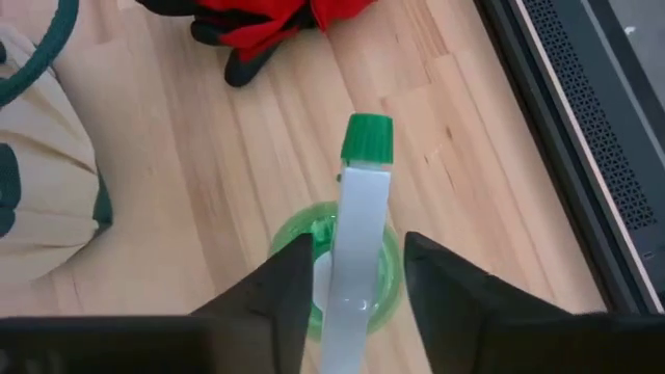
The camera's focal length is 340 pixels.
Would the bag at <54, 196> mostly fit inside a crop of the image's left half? yes
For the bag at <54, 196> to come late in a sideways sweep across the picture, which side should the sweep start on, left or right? right
